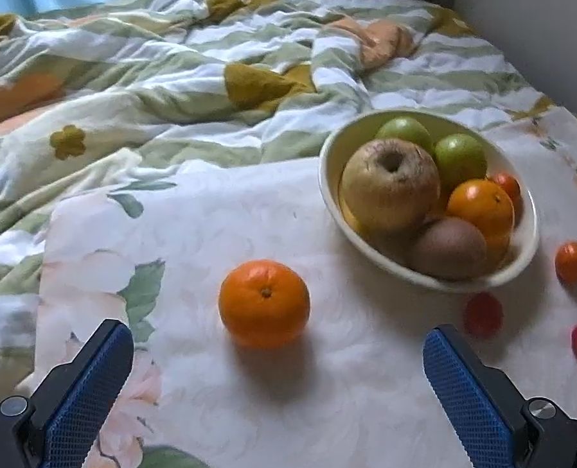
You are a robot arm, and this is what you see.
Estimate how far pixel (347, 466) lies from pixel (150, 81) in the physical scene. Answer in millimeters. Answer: Roughly 716 millimeters.
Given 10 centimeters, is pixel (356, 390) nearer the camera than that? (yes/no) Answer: no
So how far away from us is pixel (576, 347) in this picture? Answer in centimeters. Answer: Roughly 25.1 centimeters.
